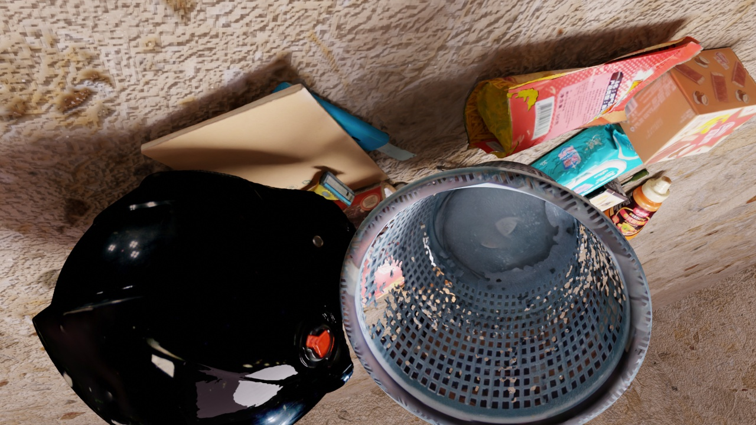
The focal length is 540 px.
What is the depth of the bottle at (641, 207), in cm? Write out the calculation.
Edge pixels: (613, 223), (671, 180)
Actual size across the view ≈ 12.2 cm
Size in pixels = √((671 - 613)² + (223 - 180)²) = 72 px
Depth = focal length · actual size / size in pixels = 540 · 12.2 / 72 = 91.5 cm
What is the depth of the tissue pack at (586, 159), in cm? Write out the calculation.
Edge pixels: (540, 170), (621, 126)
Actual size across the view ≈ 11.7 cm
Size in pixels = √((621 - 540)² + (170 - 126)²) = 92 px
Depth = focal length · actual size / size in pixels = 540 · 11.7 / 92 = 68.7 cm
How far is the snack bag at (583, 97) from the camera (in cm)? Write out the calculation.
Edge pixels: (465, 103), (698, 53)
Actual size across the view ≈ 23.2 cm
Size in pixels = √((698 - 465)² + (103 - 53)²) = 238 px
Depth = focal length · actual size / size in pixels = 540 · 23.2 / 238 = 52.6 cm
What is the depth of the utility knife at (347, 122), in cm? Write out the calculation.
Edge pixels: (276, 86), (407, 159)
Actual size across the view ≈ 13.9 cm
Size in pixels = √((407 - 276)² + (159 - 86)²) = 150 px
Depth = focal length · actual size / size in pixels = 540 · 13.9 / 150 = 50.0 cm
